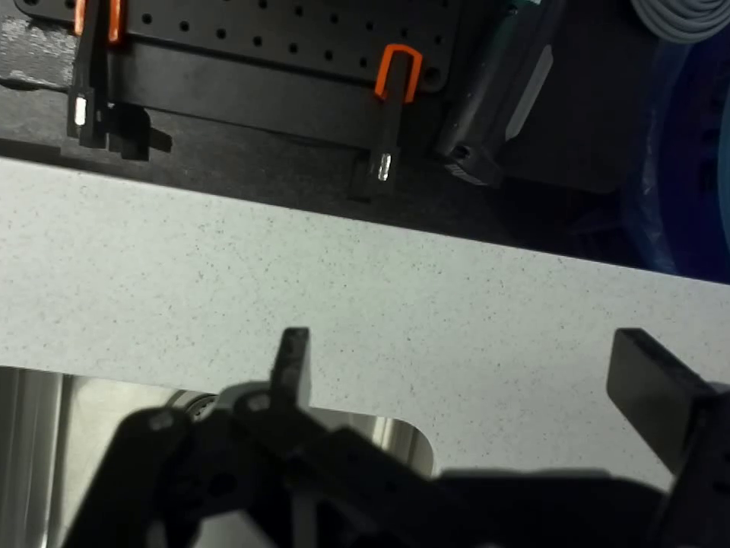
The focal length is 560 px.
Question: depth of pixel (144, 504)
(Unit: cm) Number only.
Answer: 8.6

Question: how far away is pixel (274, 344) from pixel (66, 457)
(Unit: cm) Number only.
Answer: 31.4

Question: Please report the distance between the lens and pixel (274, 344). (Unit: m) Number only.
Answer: 0.431

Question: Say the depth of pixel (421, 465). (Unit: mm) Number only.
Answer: 479

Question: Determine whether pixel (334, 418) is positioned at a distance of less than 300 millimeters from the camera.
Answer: Nope

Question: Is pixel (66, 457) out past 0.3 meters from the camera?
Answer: Yep

